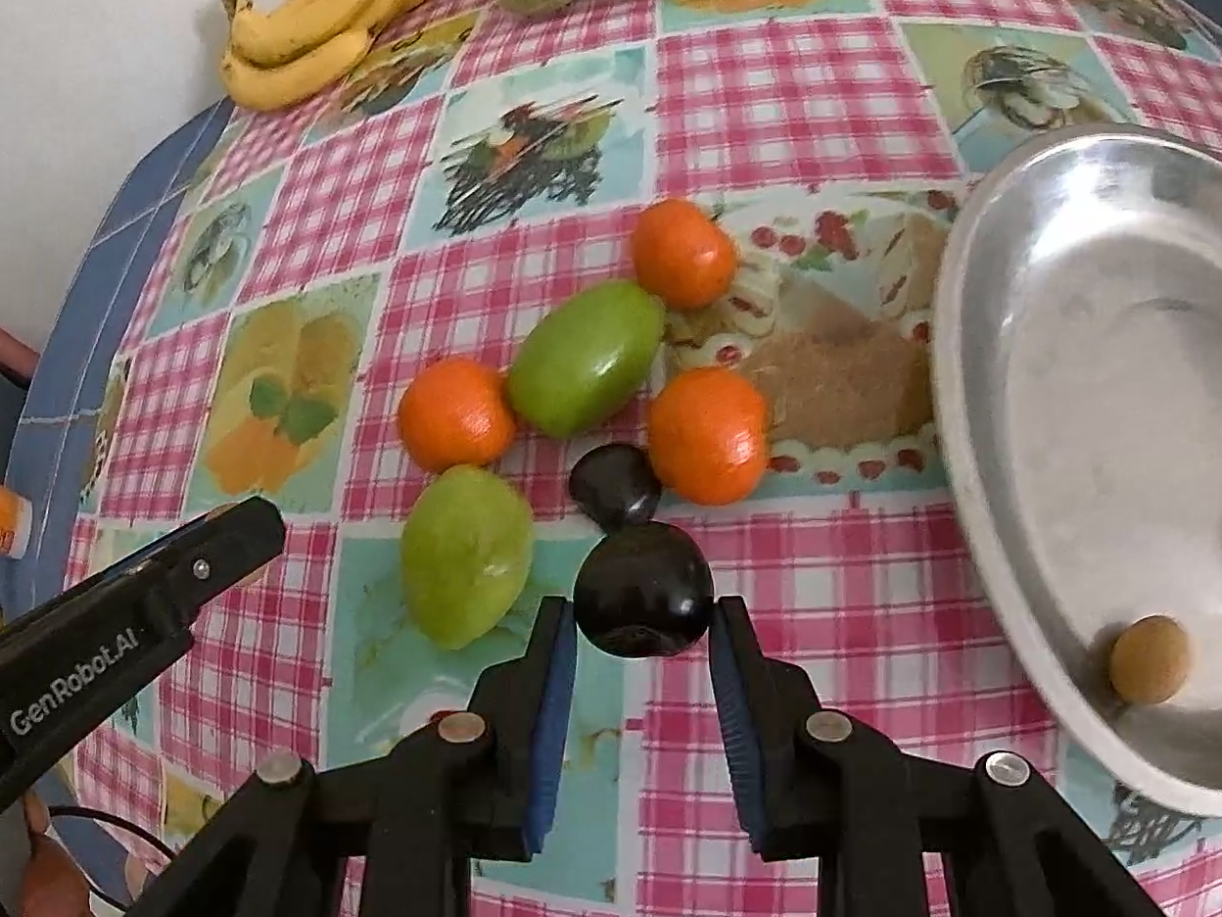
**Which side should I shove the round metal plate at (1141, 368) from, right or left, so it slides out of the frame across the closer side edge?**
Left.

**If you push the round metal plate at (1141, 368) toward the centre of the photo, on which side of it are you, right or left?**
Right.

